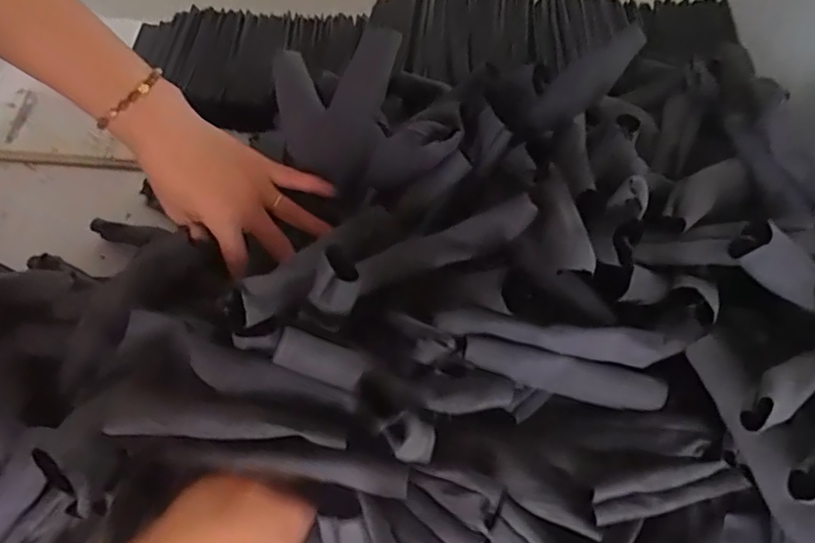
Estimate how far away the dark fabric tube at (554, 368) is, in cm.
40.9
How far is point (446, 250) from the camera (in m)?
0.406
